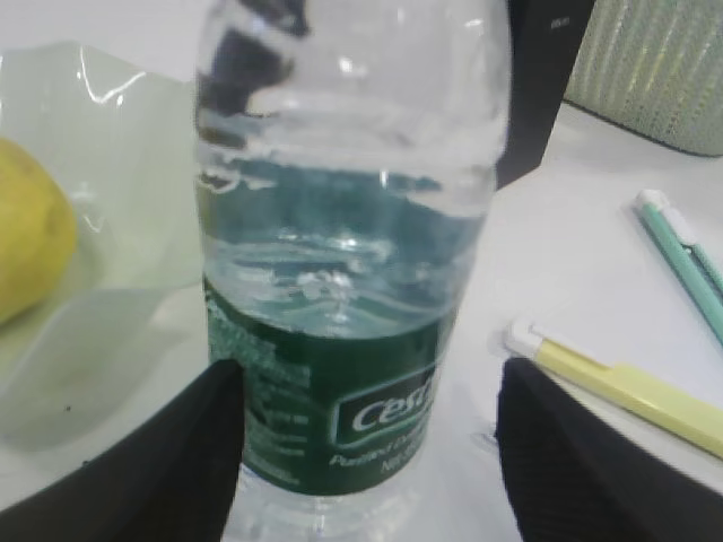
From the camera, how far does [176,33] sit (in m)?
0.458

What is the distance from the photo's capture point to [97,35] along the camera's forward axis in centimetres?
44.7

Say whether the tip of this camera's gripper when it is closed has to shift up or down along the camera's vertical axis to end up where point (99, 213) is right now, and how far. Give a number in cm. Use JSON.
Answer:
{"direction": "up", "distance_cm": 4.9}

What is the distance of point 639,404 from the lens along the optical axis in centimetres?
16.7

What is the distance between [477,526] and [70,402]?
4.34 inches

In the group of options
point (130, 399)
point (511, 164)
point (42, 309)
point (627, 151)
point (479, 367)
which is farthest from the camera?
point (627, 151)

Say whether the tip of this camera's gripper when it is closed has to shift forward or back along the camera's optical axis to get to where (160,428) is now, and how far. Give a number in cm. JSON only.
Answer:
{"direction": "back", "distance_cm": 3.2}

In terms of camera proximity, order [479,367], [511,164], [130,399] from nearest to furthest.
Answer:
[130,399] → [479,367] → [511,164]

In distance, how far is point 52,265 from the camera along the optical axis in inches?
7.51

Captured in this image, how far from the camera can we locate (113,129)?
0.252m

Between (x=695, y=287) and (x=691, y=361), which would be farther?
(x=695, y=287)

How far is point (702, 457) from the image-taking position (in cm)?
15.8

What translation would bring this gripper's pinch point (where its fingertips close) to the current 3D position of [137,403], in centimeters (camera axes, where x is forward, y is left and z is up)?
(3.1, 6.3, -0.9)

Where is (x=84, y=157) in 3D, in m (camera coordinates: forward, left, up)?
(0.251, 0.124, 0.043)

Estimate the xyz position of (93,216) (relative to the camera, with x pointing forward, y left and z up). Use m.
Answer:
(0.242, 0.116, 0.016)

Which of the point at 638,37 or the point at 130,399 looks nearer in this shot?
the point at 130,399

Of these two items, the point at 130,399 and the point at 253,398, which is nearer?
the point at 253,398

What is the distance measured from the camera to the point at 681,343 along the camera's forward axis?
192mm

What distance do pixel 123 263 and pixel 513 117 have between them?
19.3cm

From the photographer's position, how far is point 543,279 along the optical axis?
0.210 meters

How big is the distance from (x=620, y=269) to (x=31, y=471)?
0.677 ft

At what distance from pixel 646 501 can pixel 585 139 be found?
0.294m

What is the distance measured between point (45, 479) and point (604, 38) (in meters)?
0.376

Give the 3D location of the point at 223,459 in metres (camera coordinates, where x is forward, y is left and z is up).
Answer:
(0.104, 0.026, -0.038)

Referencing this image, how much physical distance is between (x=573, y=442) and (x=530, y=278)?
0.130 m

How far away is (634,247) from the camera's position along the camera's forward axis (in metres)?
0.233

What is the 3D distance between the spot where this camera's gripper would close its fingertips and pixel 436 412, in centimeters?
4.6
